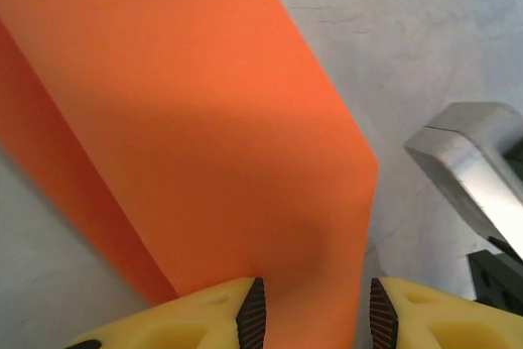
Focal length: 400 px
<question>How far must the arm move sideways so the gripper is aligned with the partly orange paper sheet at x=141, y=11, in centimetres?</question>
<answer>4.0 cm left</answer>
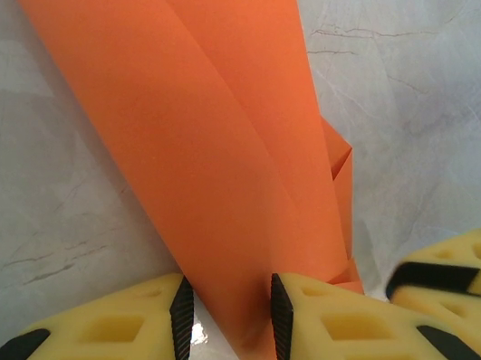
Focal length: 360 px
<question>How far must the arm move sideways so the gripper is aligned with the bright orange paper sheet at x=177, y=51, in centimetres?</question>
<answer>1.2 cm left</answer>
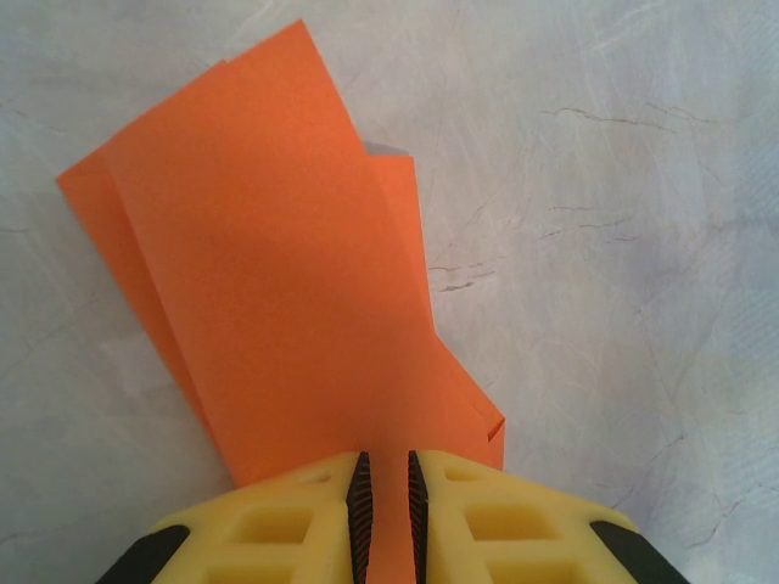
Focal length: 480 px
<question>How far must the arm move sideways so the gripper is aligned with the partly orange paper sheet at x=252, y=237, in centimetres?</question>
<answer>2.1 cm left</answer>
